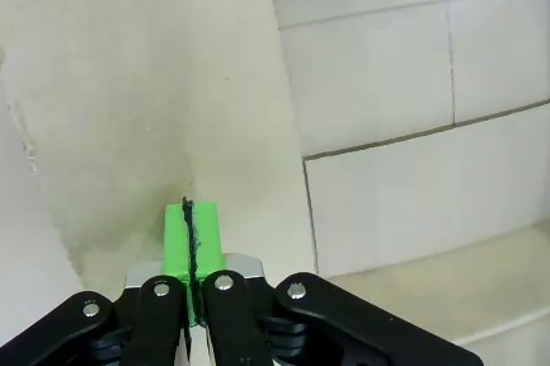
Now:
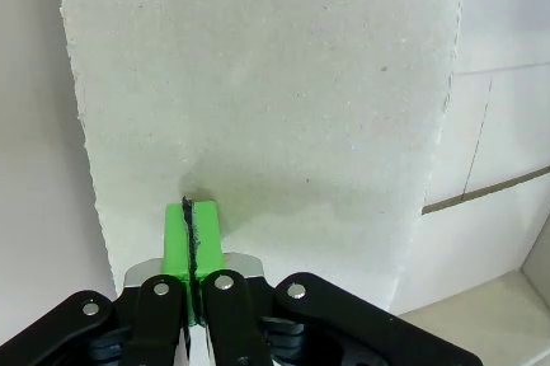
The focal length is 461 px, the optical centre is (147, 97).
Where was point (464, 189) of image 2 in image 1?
[452, 119]
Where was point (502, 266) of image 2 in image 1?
[528, 210]
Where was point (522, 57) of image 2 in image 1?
out of view
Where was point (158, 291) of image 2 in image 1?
on the gripper
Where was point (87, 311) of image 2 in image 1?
on the gripper
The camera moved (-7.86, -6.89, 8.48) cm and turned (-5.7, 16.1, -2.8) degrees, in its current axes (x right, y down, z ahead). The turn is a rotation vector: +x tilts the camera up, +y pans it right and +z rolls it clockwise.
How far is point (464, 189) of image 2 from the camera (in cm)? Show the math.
In image 1: (452, 119)
Lens distortion: too large to triangulate
Depth ≈ 25.3 cm
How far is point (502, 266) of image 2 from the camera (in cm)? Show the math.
In image 1: (528, 210)
Lens distortion: too large to triangulate
Depth ≈ 29.7 cm
